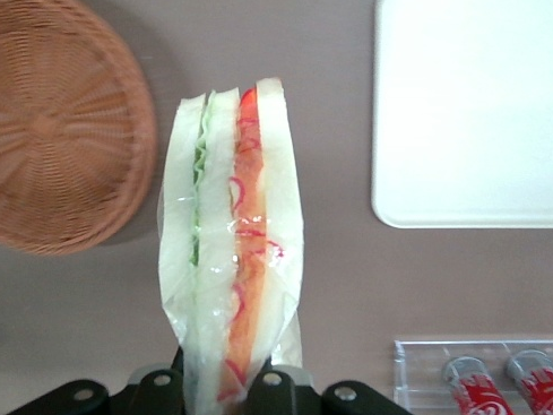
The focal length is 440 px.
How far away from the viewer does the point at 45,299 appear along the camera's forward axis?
592mm

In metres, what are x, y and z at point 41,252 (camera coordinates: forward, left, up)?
(0.505, 0.276, -0.053)

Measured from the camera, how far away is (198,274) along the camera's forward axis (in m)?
0.127

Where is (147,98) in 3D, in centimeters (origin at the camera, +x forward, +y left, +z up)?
(44.9, 13.4, 11.3)

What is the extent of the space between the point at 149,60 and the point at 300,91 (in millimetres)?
173

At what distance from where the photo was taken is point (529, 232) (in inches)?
19.87

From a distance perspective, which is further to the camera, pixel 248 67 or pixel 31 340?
pixel 31 340

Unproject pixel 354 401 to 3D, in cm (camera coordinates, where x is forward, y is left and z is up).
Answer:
(10.5, -1.9, -4.6)

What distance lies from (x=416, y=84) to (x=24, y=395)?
2.269ft

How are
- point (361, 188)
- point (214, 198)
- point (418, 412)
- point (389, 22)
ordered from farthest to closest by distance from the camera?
1. point (418, 412)
2. point (361, 188)
3. point (389, 22)
4. point (214, 198)

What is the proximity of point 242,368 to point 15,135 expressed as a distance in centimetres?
52.1

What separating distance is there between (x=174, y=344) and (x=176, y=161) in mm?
494

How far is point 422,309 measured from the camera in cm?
54.5

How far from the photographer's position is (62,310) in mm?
594

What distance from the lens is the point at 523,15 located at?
0.440m

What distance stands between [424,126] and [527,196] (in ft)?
0.459

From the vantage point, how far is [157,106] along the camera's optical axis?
50.1 cm

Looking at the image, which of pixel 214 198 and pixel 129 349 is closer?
pixel 214 198

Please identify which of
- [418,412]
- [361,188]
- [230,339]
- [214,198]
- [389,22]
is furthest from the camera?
[418,412]

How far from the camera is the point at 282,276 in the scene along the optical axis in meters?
0.130

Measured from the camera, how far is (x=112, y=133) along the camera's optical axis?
0.501m

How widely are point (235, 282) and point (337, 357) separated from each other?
1.614 ft
